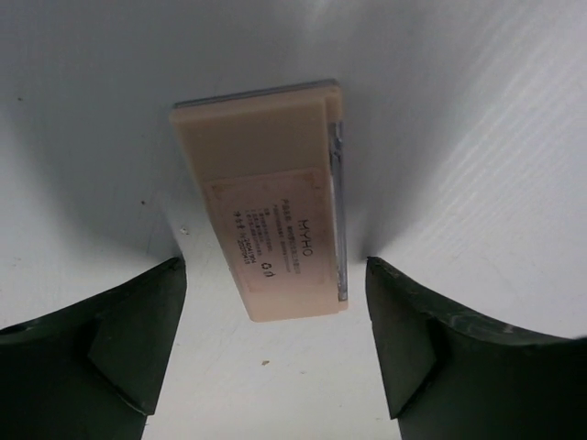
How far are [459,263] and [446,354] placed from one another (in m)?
0.096

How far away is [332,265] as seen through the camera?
5.46 inches

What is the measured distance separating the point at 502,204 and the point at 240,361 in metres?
0.163

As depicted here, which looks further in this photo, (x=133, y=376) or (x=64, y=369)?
(x=133, y=376)

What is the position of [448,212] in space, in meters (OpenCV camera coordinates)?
(0.061, -0.004, 0.134)

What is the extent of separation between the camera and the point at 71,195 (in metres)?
0.121

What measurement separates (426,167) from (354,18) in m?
0.054

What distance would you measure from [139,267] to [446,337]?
12.1cm

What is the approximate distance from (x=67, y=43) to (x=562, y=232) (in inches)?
7.18

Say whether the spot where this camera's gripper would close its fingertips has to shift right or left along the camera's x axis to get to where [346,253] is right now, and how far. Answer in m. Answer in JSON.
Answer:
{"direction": "right", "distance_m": 0.029}

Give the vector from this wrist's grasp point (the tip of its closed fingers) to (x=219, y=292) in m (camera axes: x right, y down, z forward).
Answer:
(-0.025, 0.015, 0.016)

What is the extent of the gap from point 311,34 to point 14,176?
10.2cm

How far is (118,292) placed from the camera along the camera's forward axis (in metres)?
0.100

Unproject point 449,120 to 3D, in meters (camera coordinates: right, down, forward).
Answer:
(0.049, -0.031, 0.107)

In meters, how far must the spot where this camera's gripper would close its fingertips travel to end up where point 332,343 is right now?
0.082

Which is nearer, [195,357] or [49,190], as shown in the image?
[49,190]

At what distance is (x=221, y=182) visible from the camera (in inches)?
4.25

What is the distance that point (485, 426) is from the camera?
0.063 m

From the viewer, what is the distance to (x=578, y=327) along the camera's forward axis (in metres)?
0.204

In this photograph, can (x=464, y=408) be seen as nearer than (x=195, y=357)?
Yes

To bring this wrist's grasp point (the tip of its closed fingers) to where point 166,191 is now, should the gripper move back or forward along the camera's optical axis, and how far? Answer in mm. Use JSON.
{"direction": "back", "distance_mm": 28}

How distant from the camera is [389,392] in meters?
0.113

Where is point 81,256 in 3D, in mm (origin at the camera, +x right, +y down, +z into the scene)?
(-82, 13, 143)

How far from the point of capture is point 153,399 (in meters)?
0.116

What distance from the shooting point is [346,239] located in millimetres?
140

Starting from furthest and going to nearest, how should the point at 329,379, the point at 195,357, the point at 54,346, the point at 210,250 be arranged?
the point at 329,379, the point at 195,357, the point at 210,250, the point at 54,346

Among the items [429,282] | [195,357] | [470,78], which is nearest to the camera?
[470,78]
